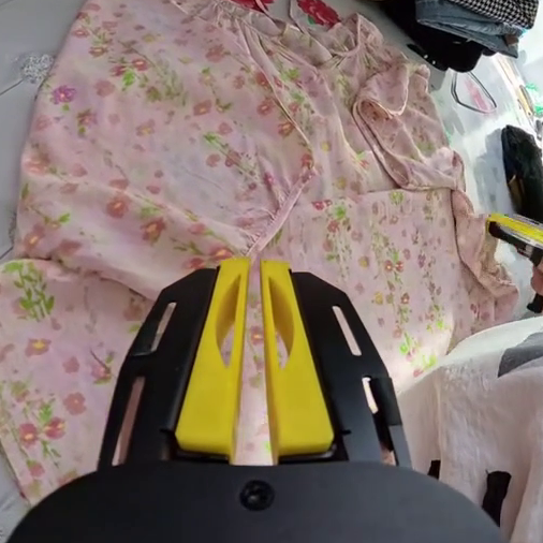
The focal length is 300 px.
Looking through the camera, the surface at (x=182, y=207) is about 21.6 cm away.
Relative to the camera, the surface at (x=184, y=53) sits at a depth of 21.2 cm.
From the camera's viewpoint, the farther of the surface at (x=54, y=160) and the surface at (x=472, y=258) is the surface at (x=472, y=258).
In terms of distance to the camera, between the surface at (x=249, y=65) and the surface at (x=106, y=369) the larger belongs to the surface at (x=249, y=65).
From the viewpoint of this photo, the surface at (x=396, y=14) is 42.5 cm away.
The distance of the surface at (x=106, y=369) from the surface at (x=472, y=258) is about 46.9 cm.
